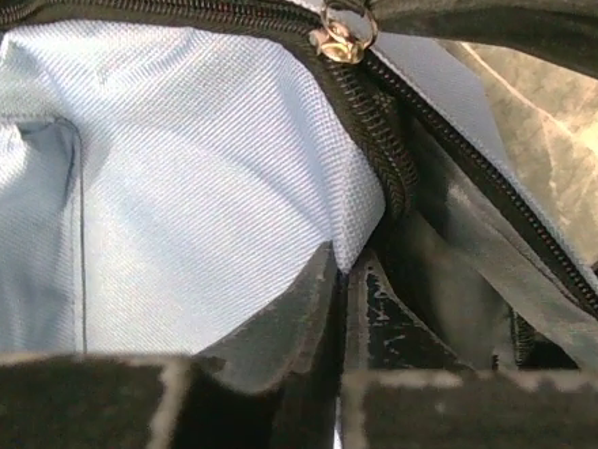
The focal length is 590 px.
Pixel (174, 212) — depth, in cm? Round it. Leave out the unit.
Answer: 18
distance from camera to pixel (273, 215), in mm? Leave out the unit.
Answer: 167
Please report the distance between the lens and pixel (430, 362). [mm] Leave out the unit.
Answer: 78
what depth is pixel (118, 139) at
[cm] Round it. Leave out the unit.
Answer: 18
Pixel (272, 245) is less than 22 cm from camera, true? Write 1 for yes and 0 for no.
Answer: 1
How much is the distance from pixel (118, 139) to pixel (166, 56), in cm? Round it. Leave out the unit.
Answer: 3
